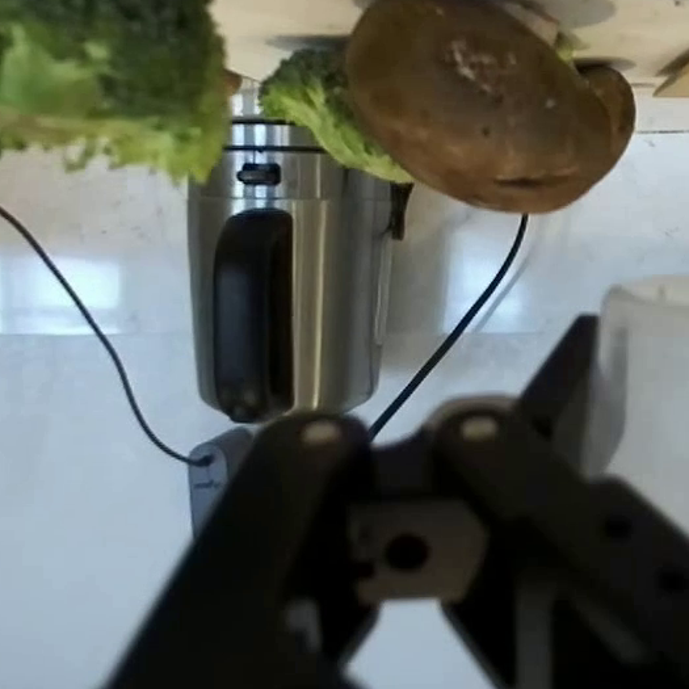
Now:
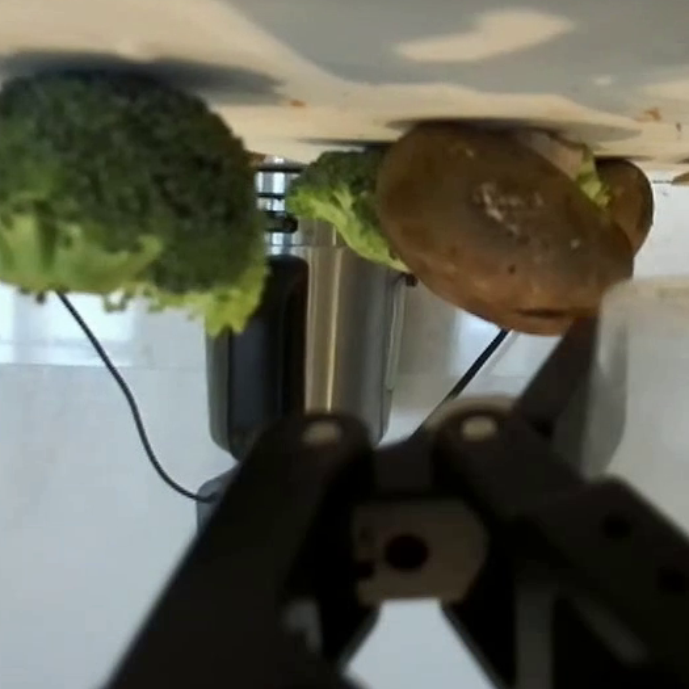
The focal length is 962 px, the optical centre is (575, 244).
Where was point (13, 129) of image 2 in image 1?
out of view
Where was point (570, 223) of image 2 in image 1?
[544, 83]
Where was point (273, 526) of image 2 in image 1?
on the gripper
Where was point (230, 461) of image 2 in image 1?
[220, 423]
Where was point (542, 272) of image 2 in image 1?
[517, 133]
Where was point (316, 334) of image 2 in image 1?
[303, 287]
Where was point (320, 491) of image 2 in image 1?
on the gripper
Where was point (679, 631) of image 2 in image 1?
on the gripper
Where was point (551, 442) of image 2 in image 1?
on the gripper
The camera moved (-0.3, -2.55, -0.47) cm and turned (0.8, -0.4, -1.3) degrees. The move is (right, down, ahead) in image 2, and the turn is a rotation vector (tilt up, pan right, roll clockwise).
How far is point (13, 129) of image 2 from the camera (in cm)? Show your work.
Same point in image 1: out of view, so can't triangulate
Estimated depth ≈ 12.9 cm
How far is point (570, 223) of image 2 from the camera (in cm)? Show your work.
Same point in image 1: (544, 83)
Lens distortion: small
Corrected for the turn = (544, 83) rotated by (-0.8, 0.4, 1.3) degrees = (554, 96)
Shift in y = 96 - 223 = -127 px
Pixels from centre = 96 - 244 = -148 px
Depth = (focal length * move down - pixels from centre * move ahead) / shift = (962 * (-2.55) - (-148) * (-0.47)) / (-127) = (-2453.1 - 69.56) / (-127) = -2522.66 / (-127) = 19.9 cm
